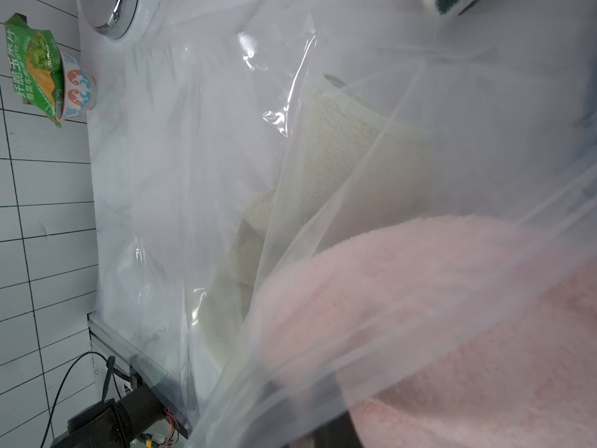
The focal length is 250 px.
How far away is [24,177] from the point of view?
500mm

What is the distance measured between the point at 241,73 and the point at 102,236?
458mm

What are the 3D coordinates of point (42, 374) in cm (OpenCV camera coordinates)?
(-56.1, 30.7, 56.0)

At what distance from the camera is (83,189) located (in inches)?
22.65

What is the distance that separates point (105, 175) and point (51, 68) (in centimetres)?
17.0

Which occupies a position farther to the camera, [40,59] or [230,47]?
[40,59]

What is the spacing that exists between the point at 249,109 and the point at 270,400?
274mm

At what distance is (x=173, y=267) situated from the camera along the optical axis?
399 millimetres

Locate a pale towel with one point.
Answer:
(341,154)

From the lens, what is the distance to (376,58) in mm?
203

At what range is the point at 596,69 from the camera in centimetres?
14.2

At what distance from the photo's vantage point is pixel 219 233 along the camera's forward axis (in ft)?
1.074

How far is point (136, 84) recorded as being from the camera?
0.404 m

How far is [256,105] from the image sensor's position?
277mm

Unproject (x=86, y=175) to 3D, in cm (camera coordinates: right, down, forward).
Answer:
(-47.8, -10.2, 57.5)

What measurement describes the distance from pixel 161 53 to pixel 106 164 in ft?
0.811

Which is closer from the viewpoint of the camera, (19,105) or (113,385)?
(19,105)

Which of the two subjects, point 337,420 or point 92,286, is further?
point 92,286
